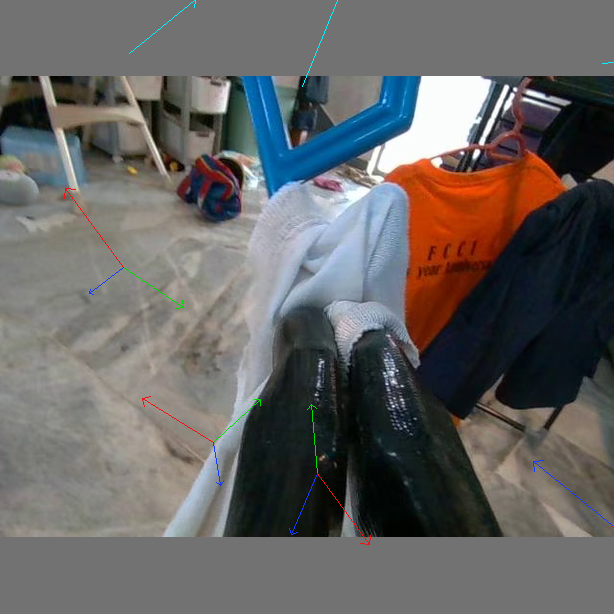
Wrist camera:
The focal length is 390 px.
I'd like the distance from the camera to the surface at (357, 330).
8.0 centimetres
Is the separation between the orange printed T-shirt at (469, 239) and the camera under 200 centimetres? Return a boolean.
true
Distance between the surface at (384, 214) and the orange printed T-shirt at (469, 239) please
63.3 centimetres
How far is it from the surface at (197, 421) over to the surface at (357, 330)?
97.3 centimetres
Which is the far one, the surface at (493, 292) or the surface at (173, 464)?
the surface at (173, 464)
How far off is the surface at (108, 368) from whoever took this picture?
102.1 centimetres
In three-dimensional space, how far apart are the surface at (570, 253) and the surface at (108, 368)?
105.3 centimetres
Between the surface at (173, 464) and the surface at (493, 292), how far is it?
75.5 centimetres
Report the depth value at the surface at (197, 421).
96.3 centimetres
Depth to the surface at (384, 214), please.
10.5 centimetres
